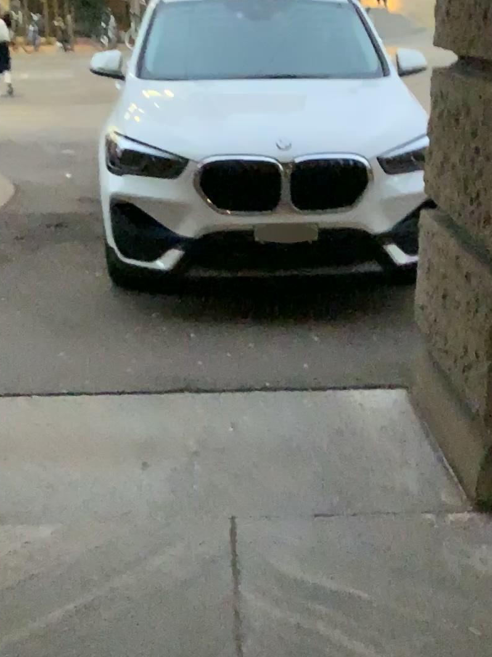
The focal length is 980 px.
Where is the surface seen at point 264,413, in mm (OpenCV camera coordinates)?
(70, 321, 3718)

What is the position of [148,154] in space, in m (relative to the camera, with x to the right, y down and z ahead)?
(-0.47, -0.84, 4.81)

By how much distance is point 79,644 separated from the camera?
7.64ft

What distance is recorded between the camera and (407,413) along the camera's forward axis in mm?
3678

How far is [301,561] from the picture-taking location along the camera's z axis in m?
2.68

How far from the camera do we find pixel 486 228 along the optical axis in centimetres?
279

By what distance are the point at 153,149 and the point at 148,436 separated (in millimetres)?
1794

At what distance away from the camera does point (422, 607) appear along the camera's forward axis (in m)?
2.47

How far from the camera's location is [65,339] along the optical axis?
4.56 metres

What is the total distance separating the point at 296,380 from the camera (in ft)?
13.3

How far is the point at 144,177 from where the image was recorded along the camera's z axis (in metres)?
4.82

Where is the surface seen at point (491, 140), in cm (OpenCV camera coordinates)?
(69, -53, 277)

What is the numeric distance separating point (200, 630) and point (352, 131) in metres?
2.98

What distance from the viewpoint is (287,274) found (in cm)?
497
